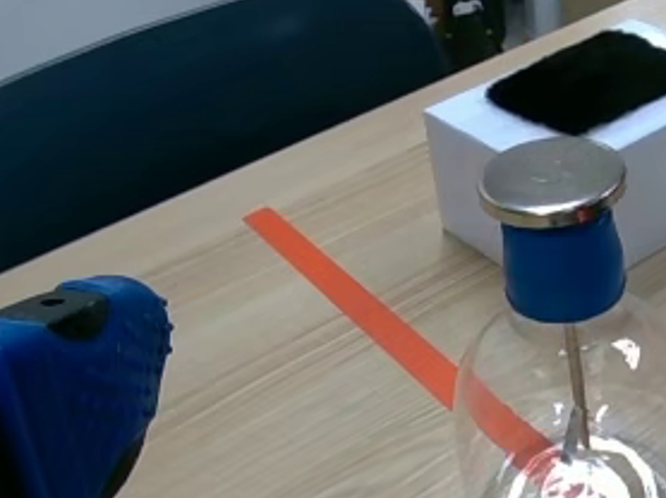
If I'm looking through this camera, how far away is pixel (17, 32)? No need to be exact. Reply in plain English. Answer: Pixel (17, 32) lies at roughly 58 inches from the camera.
If I'm looking through this camera, how far away is pixel (283, 310)? No need to be exact. Reply in plain English. Answer: The photo places pixel (283, 310) at a depth of 21 inches.
For this image, determine the depth of pixel (305, 286). No need to be exact. Reply in plain English. Answer: Pixel (305, 286) lies at roughly 21 inches from the camera.
delta depth pixel (480, 147) vs pixel (521, 482)? No need to be exact. Reply in plain English. Answer: Depth-wise, pixel (480, 147) exceeds pixel (521, 482) by 6 inches.
Less than 11 inches between the lens and pixel (178, 372)? True or false? Answer: false
